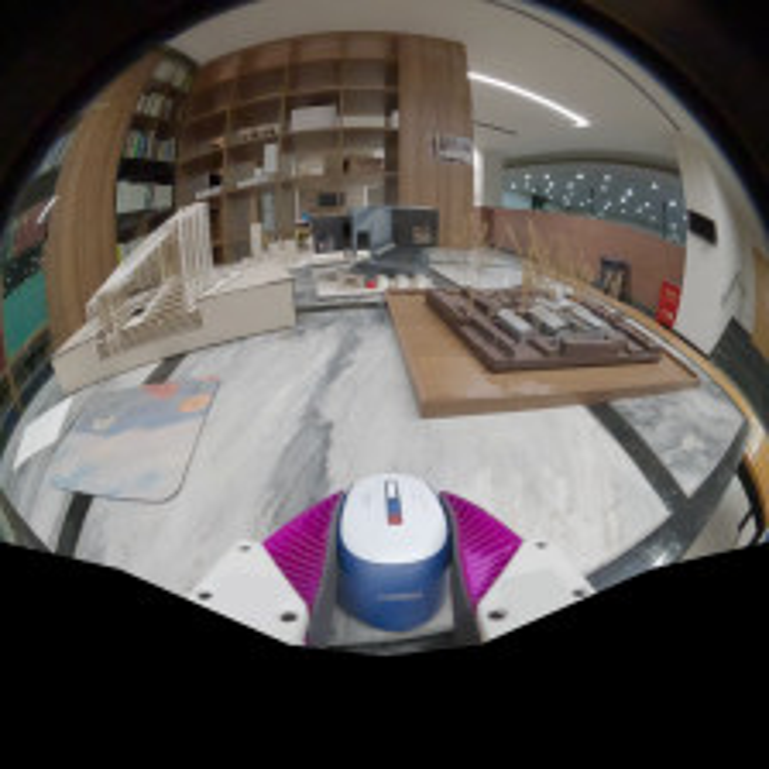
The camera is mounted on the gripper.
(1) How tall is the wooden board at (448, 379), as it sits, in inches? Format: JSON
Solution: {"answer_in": 0.8}
